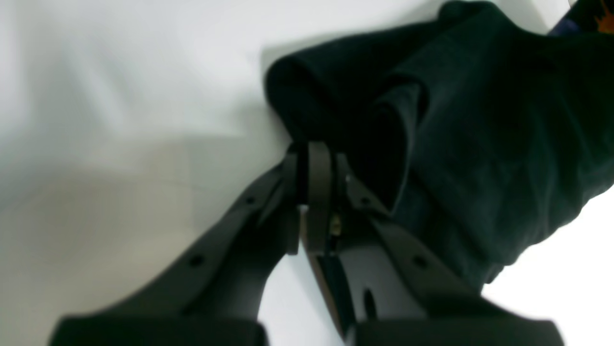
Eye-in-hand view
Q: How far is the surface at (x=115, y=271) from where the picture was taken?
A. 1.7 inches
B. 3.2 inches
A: B
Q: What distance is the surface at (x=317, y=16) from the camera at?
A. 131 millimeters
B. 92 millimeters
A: A
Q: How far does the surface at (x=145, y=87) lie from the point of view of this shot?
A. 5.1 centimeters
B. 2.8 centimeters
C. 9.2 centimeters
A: C
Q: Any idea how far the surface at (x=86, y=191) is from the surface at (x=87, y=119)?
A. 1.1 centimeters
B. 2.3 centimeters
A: B
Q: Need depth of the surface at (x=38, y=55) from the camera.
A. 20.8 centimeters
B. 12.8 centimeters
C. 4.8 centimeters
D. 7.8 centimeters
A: D
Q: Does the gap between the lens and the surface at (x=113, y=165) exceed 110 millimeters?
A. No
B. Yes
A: A
